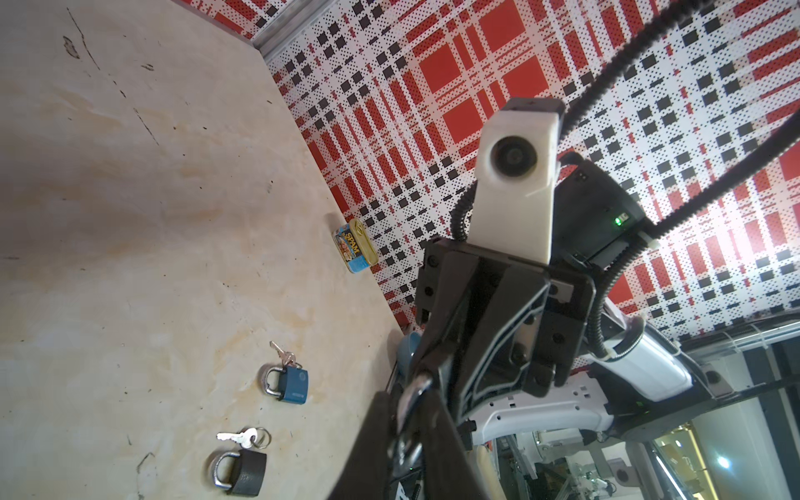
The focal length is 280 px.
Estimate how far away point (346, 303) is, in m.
0.537
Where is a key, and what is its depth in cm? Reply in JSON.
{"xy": [243, 438], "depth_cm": 27.8}
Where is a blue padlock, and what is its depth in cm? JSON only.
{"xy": [293, 379], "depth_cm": 34.4}
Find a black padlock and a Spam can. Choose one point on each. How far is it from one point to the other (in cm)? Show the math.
Black padlock: pixel (246, 480), depth ≈ 25.7 cm
Spam can: pixel (351, 238), depth ≈ 57.7 cm
Offset in the image plane ≈ 21.9 cm
Depth offset = 57.7 - 25.7 = 32.0 cm
Straight-line distance = √(offset in the image plane² + depth offset²) = √(21.9² + 32.0²) = 38.8 cm
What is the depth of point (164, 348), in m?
0.252
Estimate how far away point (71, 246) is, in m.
0.224
